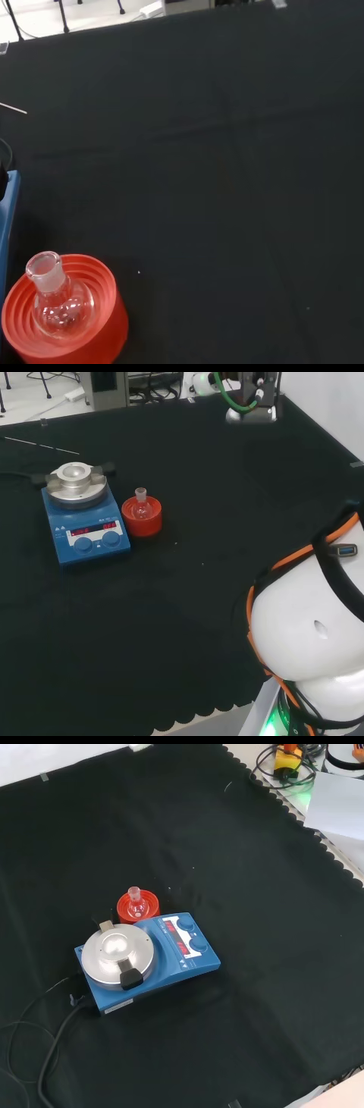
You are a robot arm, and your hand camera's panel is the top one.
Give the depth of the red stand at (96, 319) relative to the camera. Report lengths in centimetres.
I'd estimate 37.0 centimetres.

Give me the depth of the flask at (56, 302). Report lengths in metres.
Close to 0.365 metres.

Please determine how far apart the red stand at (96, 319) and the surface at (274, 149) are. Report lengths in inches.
Roughly 11.8 inches.

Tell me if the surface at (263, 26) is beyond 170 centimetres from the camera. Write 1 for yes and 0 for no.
0

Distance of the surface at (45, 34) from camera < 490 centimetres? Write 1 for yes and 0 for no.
1

